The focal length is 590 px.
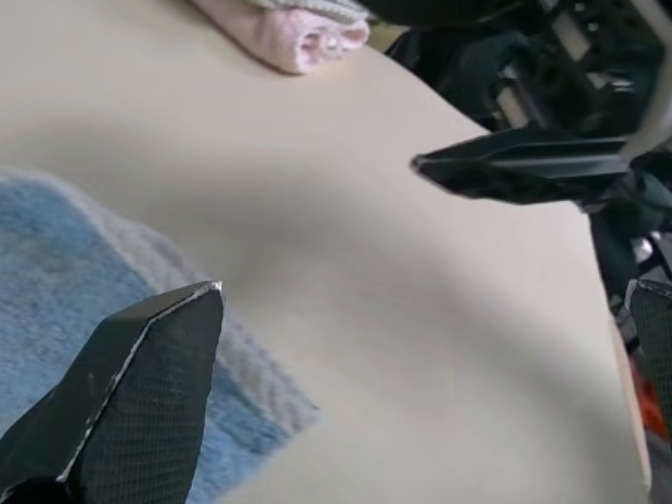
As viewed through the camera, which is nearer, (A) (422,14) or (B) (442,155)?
(B) (442,155)

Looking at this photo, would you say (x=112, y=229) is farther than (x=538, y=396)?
No

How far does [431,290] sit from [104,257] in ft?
0.626

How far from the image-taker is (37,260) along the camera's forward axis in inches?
7.38

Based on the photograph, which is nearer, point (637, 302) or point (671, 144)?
point (637, 302)

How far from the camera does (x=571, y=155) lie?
16.9cm

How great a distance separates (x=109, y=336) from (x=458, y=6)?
184mm

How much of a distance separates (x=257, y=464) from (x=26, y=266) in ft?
0.312

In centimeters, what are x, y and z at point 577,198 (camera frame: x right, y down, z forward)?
(7.7, -1.7, 18.1)

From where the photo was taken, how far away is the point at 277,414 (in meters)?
0.208

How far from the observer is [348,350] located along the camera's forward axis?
25.9 centimetres

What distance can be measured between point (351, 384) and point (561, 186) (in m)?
0.120

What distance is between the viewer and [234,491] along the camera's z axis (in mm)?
181

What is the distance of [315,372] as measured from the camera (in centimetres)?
23.7

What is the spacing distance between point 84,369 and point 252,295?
180 mm

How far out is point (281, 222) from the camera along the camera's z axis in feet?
0.993

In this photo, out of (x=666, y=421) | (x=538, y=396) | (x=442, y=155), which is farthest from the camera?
(x=538, y=396)

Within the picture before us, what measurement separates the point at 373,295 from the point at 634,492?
17.1cm

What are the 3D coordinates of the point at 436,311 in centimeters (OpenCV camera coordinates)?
(5.5, 3.3, 32.1)

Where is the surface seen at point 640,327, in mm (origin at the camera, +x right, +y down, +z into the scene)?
(51, 13, 95)

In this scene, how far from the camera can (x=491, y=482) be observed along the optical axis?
0.246m

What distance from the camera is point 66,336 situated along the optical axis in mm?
176

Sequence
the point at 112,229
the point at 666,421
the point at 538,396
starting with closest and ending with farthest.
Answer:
the point at 666,421 → the point at 112,229 → the point at 538,396
